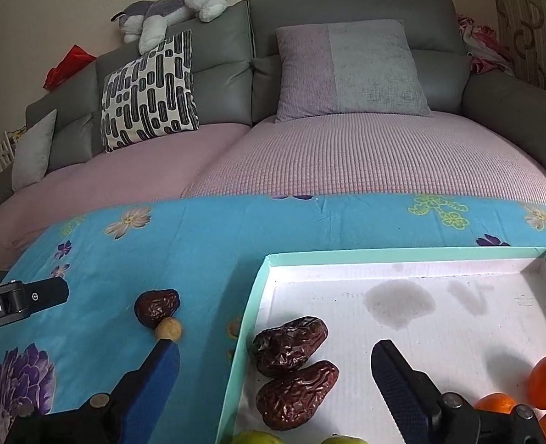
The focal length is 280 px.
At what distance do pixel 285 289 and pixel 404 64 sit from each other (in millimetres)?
693

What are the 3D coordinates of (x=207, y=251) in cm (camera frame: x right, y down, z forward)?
(-7.2, 3.1, 29.9)

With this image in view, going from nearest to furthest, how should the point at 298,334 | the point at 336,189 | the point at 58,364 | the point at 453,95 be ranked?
the point at 298,334
the point at 58,364
the point at 336,189
the point at 453,95

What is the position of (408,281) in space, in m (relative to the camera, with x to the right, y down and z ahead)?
(0.116, 0.047, 0.217)

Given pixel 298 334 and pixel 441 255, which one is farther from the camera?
pixel 441 255

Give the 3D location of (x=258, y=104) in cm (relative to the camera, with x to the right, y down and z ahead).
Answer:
(-4.7, -39.8, 88.9)

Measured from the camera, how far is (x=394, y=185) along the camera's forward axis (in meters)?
0.374

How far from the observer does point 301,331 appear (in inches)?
6.66

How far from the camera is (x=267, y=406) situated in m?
0.131

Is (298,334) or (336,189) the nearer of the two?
(298,334)

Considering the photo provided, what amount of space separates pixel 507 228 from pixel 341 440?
301 mm

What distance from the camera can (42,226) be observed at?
592mm

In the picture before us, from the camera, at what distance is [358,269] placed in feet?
0.739

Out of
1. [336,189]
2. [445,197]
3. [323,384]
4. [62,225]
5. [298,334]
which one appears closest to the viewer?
[323,384]

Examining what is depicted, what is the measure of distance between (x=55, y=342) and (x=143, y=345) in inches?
5.04

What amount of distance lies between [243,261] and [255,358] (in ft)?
0.410

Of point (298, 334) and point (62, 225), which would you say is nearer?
point (298, 334)

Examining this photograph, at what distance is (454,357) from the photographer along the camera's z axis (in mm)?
150

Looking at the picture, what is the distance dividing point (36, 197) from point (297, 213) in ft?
3.252

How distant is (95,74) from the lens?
1.052m

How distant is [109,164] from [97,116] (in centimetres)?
58.7

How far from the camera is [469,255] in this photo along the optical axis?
7.89 inches

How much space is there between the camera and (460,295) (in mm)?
192
